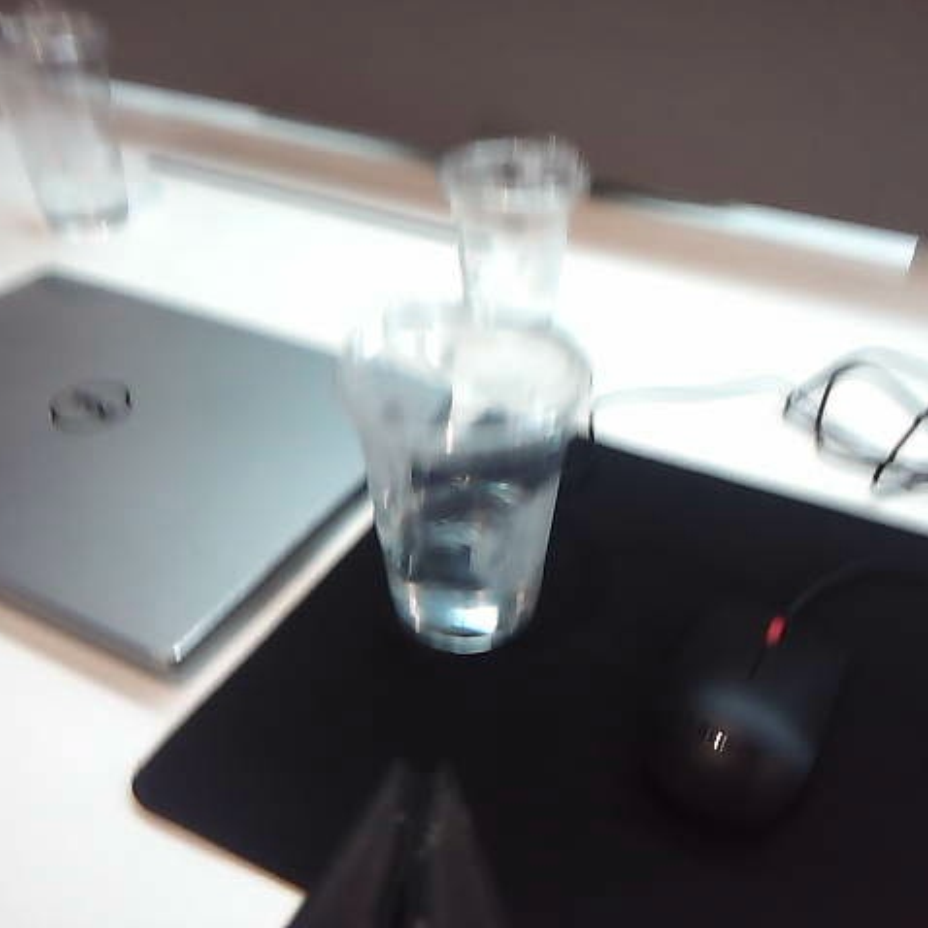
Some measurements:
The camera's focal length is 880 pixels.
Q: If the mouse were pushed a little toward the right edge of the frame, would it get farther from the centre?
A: Yes.
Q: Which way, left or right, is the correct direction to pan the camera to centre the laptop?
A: Left.
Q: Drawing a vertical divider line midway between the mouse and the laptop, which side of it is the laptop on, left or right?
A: Left.
